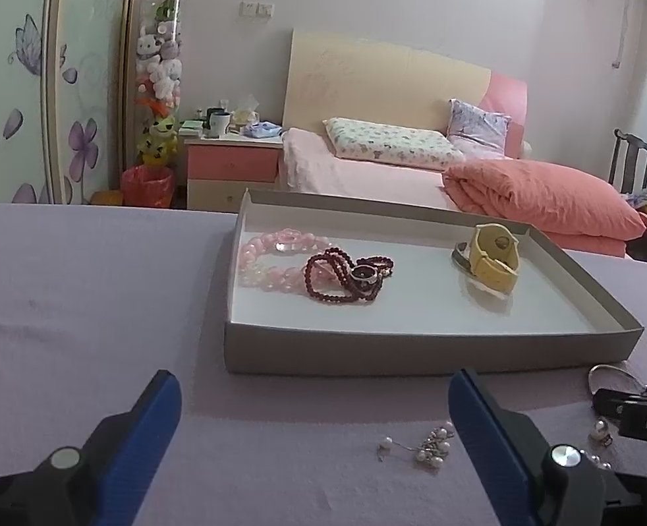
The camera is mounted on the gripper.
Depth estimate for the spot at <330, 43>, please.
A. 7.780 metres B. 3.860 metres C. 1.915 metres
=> C
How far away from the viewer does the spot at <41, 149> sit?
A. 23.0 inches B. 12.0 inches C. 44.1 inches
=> C
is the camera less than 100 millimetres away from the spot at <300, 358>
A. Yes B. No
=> B
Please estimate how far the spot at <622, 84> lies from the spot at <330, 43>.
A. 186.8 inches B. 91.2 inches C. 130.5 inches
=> B
